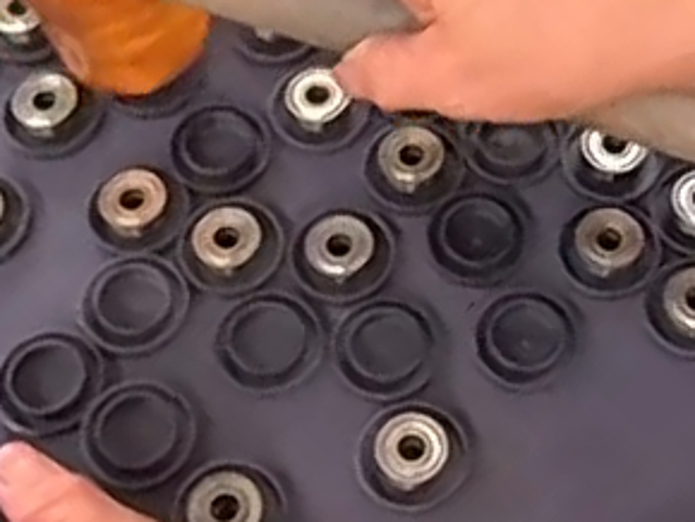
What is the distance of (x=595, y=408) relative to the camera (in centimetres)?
41.8

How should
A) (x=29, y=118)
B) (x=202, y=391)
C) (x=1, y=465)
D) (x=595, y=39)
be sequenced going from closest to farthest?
(x=595, y=39) → (x=1, y=465) → (x=202, y=391) → (x=29, y=118)

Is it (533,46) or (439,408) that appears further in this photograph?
(439,408)

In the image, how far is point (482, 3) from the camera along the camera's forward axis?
349mm

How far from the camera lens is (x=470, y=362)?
43.1 centimetres

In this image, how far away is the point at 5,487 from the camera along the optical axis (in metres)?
0.39

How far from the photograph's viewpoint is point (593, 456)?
0.41 m

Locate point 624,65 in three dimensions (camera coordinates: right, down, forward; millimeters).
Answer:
(70, -50, 344)

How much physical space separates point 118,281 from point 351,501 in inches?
4.14

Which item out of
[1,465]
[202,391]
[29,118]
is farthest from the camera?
[29,118]

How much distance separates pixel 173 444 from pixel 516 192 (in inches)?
5.42

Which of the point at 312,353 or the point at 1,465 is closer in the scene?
the point at 1,465

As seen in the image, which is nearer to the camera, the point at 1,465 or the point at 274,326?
the point at 1,465

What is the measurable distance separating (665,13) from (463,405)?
0.15 meters

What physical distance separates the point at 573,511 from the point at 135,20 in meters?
0.20

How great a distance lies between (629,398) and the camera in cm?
41.7

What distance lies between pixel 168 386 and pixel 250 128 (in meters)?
0.10

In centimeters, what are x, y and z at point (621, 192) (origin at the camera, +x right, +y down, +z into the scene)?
(9.1, -2.3, 45.0)

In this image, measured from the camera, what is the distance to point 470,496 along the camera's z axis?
1.361 feet

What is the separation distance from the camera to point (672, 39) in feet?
1.11

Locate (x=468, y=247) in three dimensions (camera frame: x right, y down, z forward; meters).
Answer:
(0.040, -0.004, 0.448)

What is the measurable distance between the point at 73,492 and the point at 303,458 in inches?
2.84

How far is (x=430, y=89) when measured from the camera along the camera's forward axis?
372 millimetres
